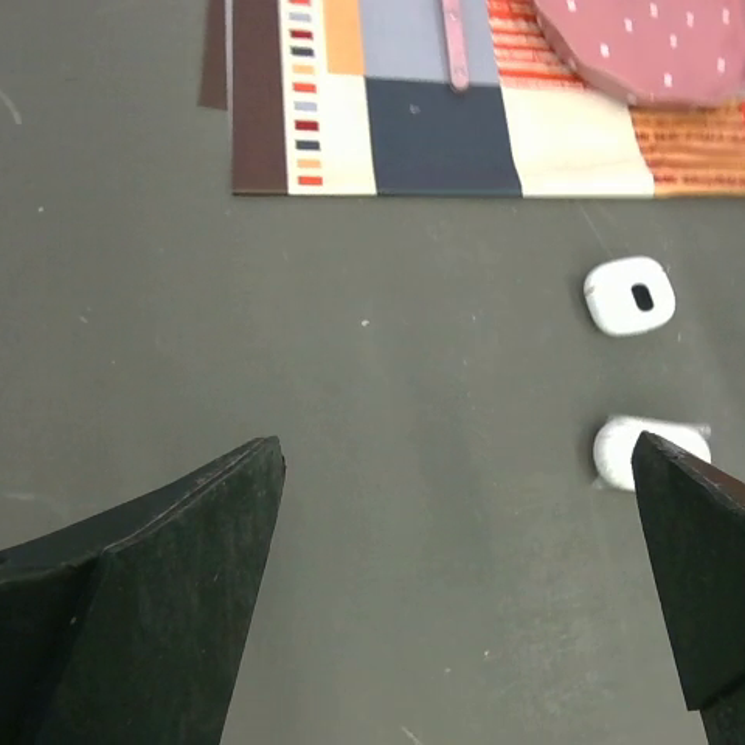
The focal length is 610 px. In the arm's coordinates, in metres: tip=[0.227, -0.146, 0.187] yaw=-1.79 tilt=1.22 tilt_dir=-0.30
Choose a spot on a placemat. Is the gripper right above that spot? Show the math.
Placemat: at (345, 107)
Spot straight below the gripper: (385, 523)
Offset right in the image: about -0.036 m
Offset up in the image: about 0.253 m
Image right, in the arm's axes = (cos(yaw), sin(yaw)) = (cos(-1.79), sin(-1.79)) = (-0.217, -0.976)
Image up, in the arm's axes = (-sin(yaw), cos(yaw)) = (0.976, -0.217)
Move = offset right * image right + offset up * image up = -0.036 * (-0.217, -0.976) + 0.253 * (0.976, -0.217) = (0.255, -0.020) m
New position = tip + move = (0.227, -0.146) + (0.255, -0.020) = (0.482, -0.166) m
Length of the move = sqrt(0.255^2 + (-0.020)^2) = 0.256 m
Lined up (within 0.02 m)? 0.256 >= 0.02, so no
